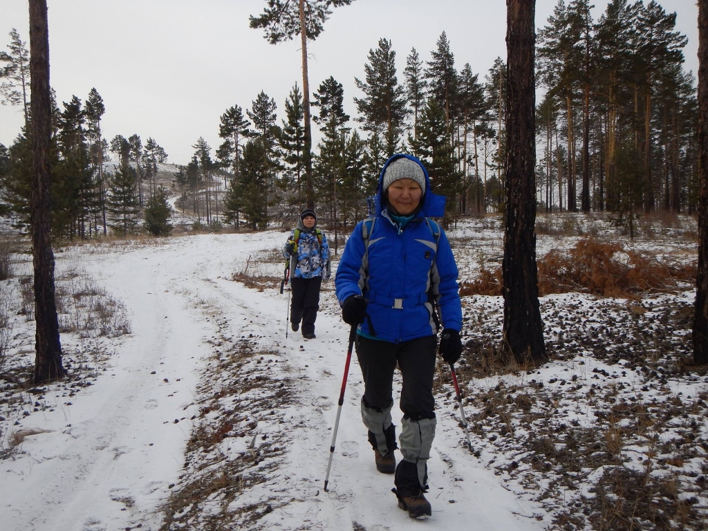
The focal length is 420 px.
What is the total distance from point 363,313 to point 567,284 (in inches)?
317

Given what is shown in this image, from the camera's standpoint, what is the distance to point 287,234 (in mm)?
32375

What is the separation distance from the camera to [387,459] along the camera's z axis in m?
3.42

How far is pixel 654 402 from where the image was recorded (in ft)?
12.9

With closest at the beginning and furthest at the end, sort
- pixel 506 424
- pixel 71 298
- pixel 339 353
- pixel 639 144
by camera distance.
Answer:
pixel 506 424 < pixel 339 353 < pixel 71 298 < pixel 639 144

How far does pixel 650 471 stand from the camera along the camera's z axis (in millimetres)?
2975

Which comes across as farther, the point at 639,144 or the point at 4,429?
the point at 639,144

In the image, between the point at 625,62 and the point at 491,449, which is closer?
the point at 491,449

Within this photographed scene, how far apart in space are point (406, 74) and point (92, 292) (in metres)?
31.4

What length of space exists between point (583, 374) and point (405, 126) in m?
35.2

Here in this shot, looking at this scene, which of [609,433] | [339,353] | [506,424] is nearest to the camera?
[609,433]

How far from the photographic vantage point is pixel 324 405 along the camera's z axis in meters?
4.95

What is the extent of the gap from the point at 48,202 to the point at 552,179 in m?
62.5

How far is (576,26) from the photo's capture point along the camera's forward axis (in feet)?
87.1

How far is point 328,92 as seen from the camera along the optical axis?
2822 cm

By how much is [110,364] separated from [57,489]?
12.0 ft

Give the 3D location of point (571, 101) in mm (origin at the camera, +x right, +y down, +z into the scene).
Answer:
(16495, -12456, 31656)

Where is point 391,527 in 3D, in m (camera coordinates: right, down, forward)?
(0.25, 1.73, 2.76)

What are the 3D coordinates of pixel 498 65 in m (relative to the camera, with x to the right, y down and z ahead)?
(13.02, -18.08, 37.69)

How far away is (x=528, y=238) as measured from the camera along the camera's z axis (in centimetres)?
528

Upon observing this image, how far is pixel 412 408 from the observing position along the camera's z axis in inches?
112

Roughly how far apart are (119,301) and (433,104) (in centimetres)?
1876

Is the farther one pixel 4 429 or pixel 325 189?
pixel 325 189
